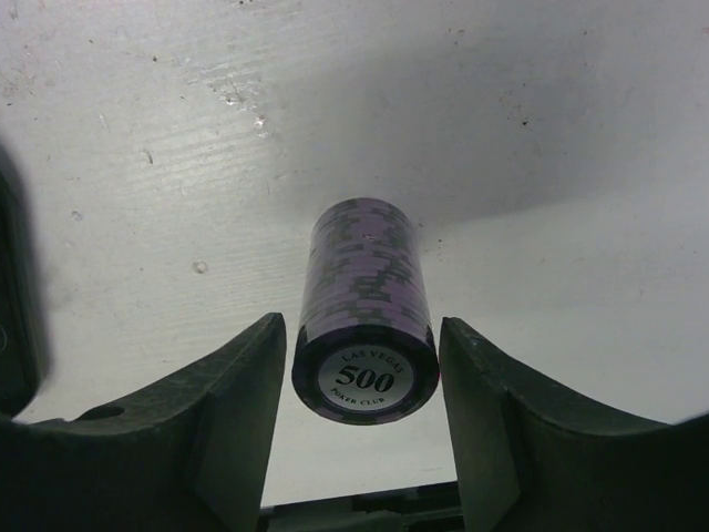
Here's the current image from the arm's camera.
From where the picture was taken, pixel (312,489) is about 0.28 meters away.
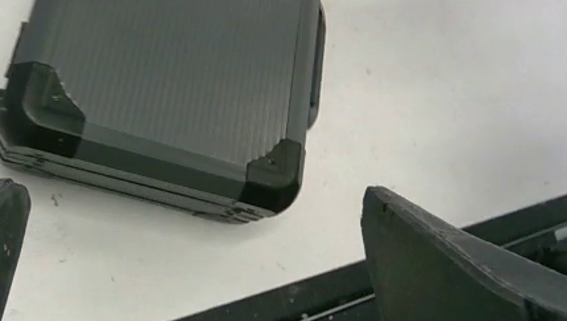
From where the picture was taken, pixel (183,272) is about 0.45 meters away.
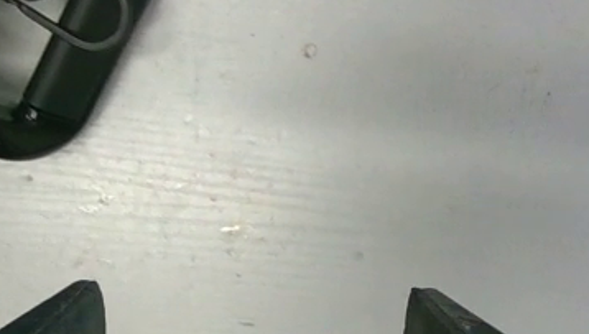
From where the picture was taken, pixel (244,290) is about 0.31 meters away.
